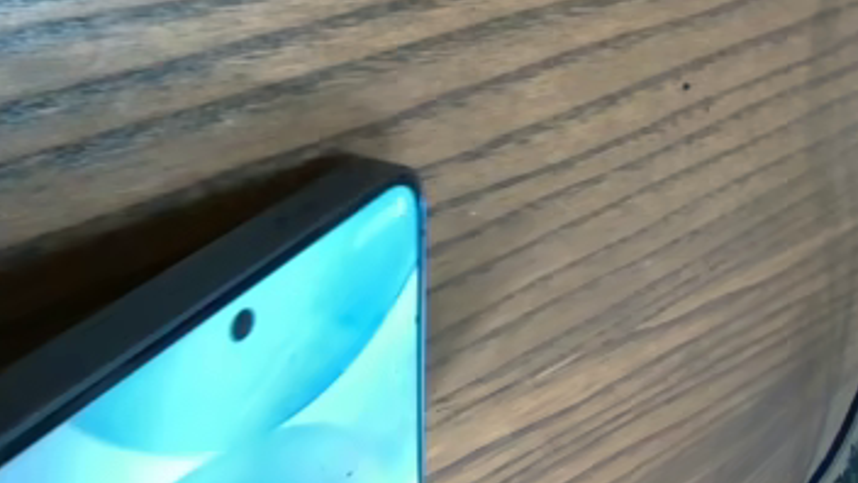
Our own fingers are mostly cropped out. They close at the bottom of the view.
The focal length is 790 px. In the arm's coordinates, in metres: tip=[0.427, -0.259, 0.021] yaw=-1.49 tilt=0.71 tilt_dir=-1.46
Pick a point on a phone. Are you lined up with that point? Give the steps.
Phone: at (169, 479)
Going straight down, the gripper lands at: (376, 388)
Error right in the image ≈ -0.029 m
Error up in the image ≈ 0.008 m (measured parallel to the ground, though from here the point appears below the landing spot)
Image right, in the arm's axes = (cos(yaw), sin(yaw)) = (cos(-1.49), sin(-1.49)) = (0.081, -0.997)
Image up, in the arm's axes = (-sin(yaw), cos(yaw)) = (0.997, 0.081)
Move = error right · image right + error up · image up = -0.029 · (0.081, -0.997) + 0.008 · (0.997, 0.081) = (0.006, 0.030) m
New position = tip + move = (0.427, -0.259) + (0.006, 0.030) = (0.433, -0.229) m
Length of the move = √(0.006² + 0.030²) = 0.031 m
Lined up (within 0.02 m)? 0.031 ≥ 0.02, so no
